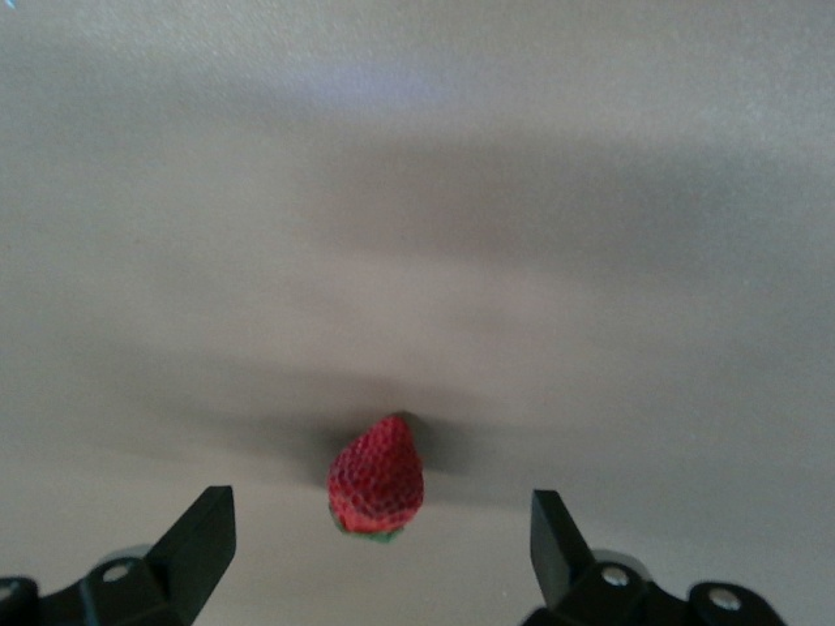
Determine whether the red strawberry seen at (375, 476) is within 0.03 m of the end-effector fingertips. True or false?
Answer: True.
